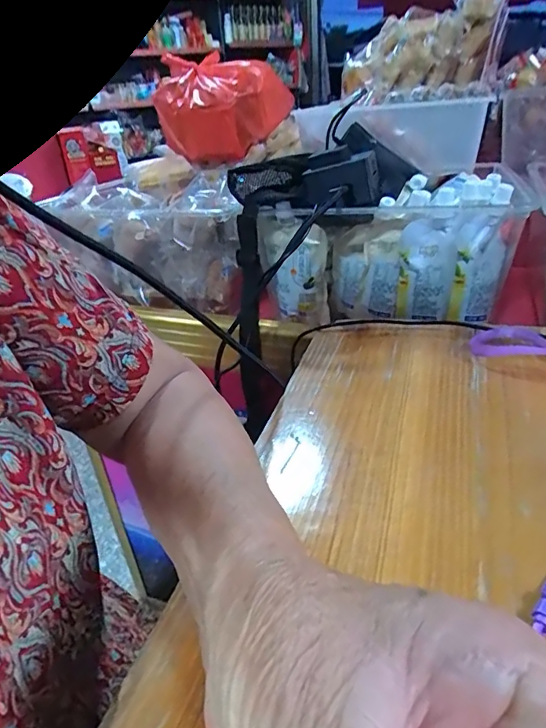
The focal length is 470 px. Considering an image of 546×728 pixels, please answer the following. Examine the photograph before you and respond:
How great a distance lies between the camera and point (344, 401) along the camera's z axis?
14.12 inches

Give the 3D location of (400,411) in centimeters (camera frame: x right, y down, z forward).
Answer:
(9.2, 3.4, 34.0)

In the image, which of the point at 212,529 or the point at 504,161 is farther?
the point at 504,161

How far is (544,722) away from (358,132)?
0.629 metres

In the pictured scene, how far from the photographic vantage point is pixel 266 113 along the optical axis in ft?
2.665

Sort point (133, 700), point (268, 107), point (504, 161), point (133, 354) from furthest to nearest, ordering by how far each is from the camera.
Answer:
point (268, 107) > point (504, 161) > point (133, 354) > point (133, 700)

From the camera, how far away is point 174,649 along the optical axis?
0.208 meters

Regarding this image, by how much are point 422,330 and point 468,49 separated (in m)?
0.770

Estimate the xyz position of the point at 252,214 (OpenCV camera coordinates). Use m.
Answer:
(-0.022, -0.159, 0.501)

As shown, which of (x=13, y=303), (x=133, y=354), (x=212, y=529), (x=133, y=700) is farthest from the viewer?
(x=133, y=354)

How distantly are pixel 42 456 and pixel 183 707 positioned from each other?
13.8 cm

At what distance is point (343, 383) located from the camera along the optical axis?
0.379 m

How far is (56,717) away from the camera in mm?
251

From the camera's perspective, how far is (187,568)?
0.594 feet

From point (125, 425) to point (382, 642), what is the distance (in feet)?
0.819

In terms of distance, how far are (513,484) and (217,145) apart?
746mm

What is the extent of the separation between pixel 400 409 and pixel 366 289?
0.230m

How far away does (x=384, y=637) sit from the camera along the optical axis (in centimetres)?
9.8

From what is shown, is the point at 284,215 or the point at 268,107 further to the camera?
the point at 268,107

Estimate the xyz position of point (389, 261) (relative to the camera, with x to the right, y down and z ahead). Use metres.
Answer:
(0.128, -0.112, 0.517)

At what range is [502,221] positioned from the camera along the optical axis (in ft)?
1.595

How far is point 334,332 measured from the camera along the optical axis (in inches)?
18.42
